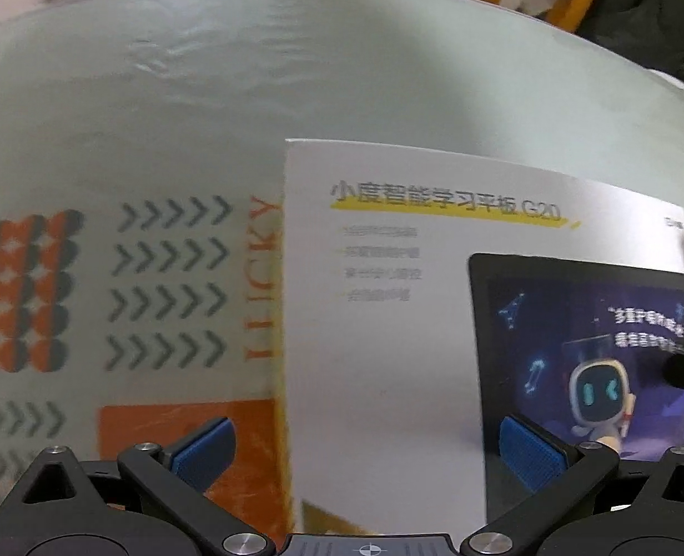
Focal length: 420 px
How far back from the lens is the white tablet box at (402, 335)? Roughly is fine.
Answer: 14 centimetres.
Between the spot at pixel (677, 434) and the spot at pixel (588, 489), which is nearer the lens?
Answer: The spot at pixel (588, 489).
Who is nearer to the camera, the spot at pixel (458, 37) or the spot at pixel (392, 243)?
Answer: The spot at pixel (392, 243).
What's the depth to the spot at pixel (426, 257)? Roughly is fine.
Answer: 15 centimetres.
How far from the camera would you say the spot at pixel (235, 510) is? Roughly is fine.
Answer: 17 centimetres.
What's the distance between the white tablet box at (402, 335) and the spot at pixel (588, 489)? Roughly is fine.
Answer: 8 centimetres.
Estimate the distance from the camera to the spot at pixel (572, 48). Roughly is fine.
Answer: 34 centimetres.
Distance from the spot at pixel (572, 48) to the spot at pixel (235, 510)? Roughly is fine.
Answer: 49 centimetres.
